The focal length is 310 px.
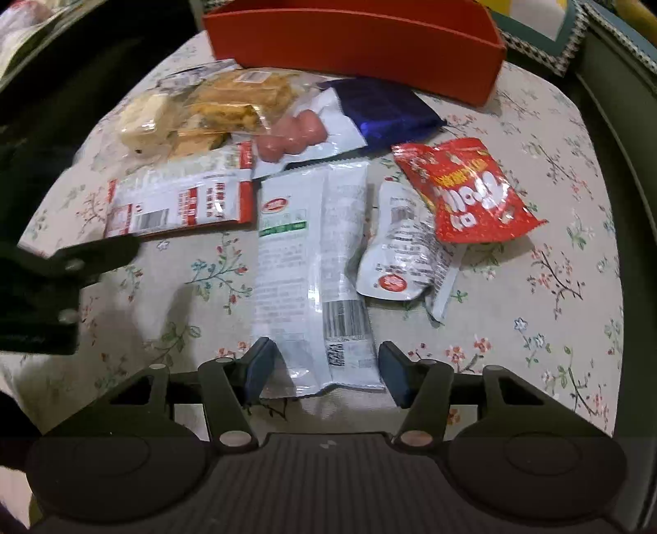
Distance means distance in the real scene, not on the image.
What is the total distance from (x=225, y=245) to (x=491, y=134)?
238 mm

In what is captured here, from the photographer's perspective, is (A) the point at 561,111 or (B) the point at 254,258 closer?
(B) the point at 254,258

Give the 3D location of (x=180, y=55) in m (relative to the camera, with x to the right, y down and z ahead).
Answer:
(-0.207, -0.310, 0.309)

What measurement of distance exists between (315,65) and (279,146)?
12.3cm

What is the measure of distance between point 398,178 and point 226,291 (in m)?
0.137

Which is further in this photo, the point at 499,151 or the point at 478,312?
the point at 499,151

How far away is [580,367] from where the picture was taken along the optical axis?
0.150 metres

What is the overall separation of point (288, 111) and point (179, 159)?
92mm

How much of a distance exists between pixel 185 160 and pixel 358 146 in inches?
5.14

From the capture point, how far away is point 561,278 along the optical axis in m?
0.173

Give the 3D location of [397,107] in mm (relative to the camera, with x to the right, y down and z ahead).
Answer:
(55, -135, 214)

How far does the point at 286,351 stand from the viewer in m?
0.155

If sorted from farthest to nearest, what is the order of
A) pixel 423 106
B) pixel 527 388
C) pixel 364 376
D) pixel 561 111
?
pixel 561 111
pixel 423 106
pixel 364 376
pixel 527 388

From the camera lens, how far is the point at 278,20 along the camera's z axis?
0.663 feet

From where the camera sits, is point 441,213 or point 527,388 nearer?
point 527,388

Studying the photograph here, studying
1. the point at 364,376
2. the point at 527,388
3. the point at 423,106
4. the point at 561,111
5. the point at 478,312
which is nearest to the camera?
the point at 527,388

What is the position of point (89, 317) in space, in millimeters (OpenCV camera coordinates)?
(-179, 30, 178)

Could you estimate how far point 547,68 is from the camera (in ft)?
1.095

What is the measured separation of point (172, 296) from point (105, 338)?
0.065 metres

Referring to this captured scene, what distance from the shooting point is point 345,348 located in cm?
14.9

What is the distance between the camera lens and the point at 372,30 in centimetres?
19.4

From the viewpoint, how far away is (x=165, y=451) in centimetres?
4.7

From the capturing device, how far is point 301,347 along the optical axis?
0.502ft
